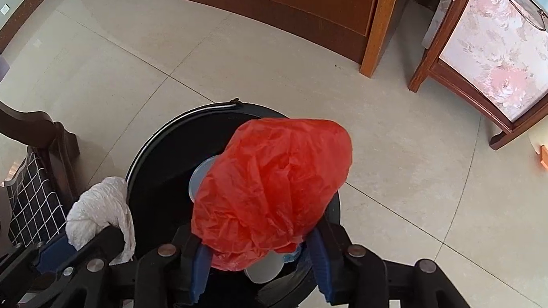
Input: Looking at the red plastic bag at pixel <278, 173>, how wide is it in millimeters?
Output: 45
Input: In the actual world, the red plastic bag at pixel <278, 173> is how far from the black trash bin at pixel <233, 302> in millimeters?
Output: 240
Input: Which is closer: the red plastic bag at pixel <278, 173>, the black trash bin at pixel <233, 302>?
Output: red plastic bag
